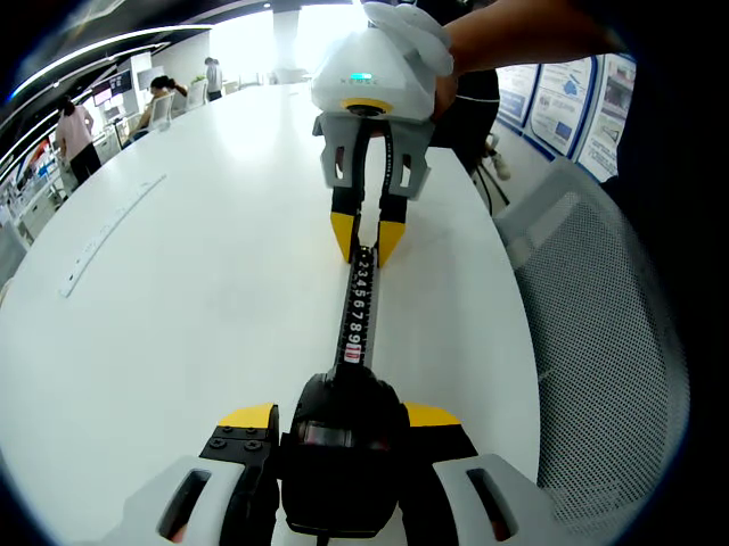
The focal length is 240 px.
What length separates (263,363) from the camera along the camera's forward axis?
16.2 cm

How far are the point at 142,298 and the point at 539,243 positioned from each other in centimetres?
47.4

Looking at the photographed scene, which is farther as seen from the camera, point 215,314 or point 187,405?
point 215,314

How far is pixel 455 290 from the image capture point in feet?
0.71

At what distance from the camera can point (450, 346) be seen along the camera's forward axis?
0.18 metres

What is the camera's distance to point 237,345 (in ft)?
0.55

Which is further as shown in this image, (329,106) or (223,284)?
(223,284)

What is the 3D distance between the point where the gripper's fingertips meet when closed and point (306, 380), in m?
0.06

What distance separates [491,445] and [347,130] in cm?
26.8

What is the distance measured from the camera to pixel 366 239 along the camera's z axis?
0.811 ft

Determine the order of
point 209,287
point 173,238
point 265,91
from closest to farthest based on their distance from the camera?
point 209,287 < point 173,238 < point 265,91

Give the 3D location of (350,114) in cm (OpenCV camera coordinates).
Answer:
(0.0, -13.1, 14.8)

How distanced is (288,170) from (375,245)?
213 mm

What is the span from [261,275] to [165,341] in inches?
4.25

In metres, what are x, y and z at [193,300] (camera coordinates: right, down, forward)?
(-0.142, 0.011, 0.185)

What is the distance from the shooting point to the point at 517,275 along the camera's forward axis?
0.27 meters

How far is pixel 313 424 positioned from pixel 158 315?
0.19 m

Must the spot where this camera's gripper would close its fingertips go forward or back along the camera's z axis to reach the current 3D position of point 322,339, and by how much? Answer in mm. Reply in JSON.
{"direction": "forward", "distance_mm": 63}

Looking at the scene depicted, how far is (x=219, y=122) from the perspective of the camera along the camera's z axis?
54.6cm

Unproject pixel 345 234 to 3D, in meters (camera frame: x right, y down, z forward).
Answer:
(-0.004, -0.045, 0.202)

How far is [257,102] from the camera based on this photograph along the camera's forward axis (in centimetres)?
72.0

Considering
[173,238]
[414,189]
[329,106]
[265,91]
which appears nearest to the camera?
[329,106]

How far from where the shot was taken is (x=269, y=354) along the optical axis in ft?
0.55

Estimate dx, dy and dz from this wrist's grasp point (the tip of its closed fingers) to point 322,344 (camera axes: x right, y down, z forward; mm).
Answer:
(-24, -17, 60)

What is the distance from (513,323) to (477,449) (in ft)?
0.42

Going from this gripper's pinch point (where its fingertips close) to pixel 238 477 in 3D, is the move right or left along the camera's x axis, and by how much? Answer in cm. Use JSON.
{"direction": "left", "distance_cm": 3.4}
